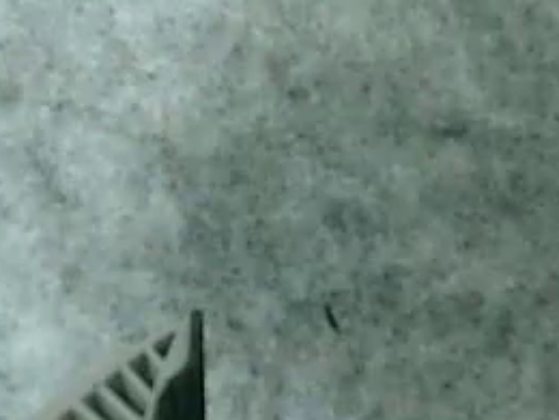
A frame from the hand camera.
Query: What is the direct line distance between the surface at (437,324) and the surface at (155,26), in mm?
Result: 53
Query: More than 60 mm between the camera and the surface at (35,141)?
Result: Yes.
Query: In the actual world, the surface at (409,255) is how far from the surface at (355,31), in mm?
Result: 30
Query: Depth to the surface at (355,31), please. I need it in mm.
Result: 119
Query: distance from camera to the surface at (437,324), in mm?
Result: 129
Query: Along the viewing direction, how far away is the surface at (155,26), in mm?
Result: 118
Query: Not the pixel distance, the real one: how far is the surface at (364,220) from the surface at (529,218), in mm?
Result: 22
